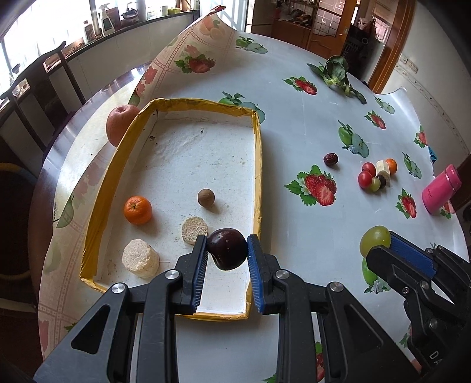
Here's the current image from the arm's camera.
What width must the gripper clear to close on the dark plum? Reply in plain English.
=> Around 24 mm, I'd say.
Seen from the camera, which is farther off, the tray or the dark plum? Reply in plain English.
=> I'd go with the tray.
